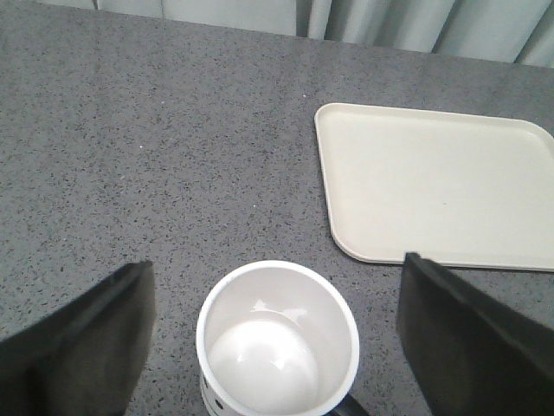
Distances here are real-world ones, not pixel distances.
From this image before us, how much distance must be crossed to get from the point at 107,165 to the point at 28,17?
285mm

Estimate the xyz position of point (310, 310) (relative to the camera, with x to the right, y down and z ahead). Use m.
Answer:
(0.023, 0.084, 0.294)

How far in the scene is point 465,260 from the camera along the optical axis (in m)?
0.40

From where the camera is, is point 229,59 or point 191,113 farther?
point 229,59

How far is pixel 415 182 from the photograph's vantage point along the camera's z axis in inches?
18.19

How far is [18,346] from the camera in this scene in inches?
2.72

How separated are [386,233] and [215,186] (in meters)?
0.17

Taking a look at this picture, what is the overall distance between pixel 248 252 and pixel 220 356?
0.319 feet

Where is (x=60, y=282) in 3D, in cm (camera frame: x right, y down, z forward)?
(-17.0, 7.3, 33.4)

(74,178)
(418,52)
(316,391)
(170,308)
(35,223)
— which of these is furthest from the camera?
(418,52)

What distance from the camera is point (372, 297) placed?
14.46 inches

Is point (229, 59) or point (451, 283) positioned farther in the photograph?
point (229, 59)

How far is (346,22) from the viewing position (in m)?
0.64

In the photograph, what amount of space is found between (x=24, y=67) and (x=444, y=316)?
540 millimetres

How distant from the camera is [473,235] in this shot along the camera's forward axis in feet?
1.40

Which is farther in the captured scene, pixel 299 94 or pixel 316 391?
pixel 299 94

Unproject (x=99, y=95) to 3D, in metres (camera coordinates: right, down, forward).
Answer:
(-0.198, -0.104, 0.477)

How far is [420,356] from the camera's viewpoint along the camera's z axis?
0.316ft

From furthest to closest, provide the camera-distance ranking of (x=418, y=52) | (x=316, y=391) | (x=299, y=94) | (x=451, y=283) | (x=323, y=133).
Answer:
(x=418, y=52) → (x=299, y=94) → (x=323, y=133) → (x=316, y=391) → (x=451, y=283)

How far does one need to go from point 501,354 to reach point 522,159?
0.51 meters

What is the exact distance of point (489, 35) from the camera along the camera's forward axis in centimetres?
65.2

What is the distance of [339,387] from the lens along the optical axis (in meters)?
0.24

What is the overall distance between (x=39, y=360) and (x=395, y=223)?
38.8 centimetres
